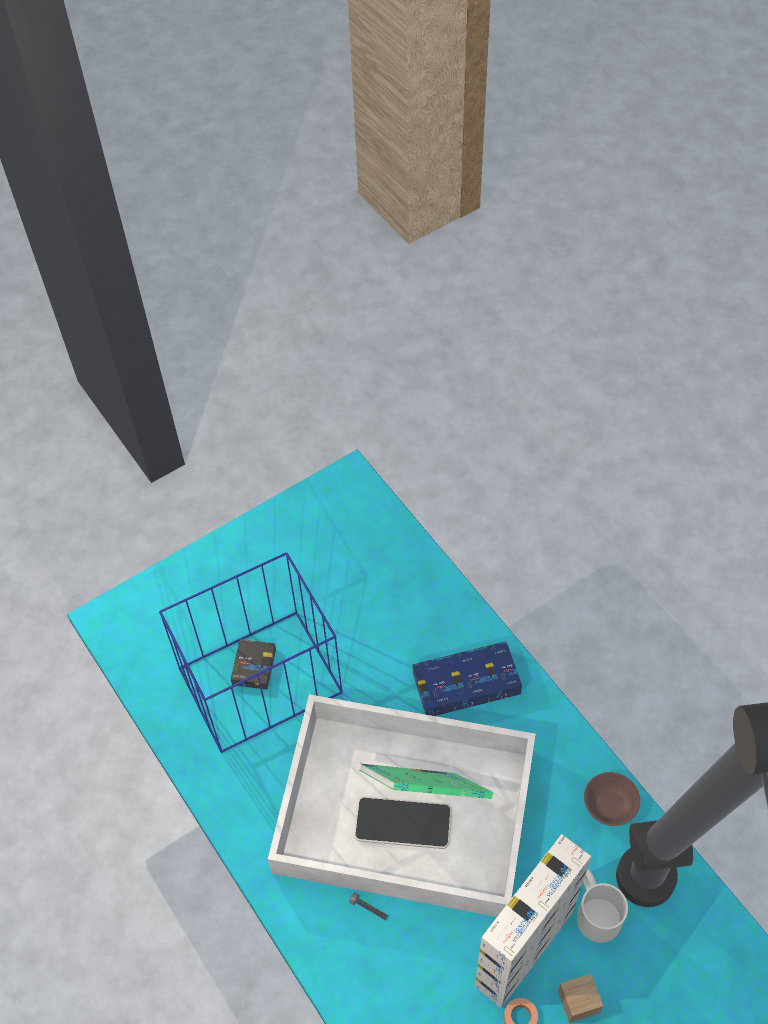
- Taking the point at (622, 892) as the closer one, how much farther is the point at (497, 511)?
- 1.24 m.
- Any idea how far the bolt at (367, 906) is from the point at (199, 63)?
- About 3.19 m apart.
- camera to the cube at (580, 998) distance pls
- It's roughly 2.03 m from the lens.
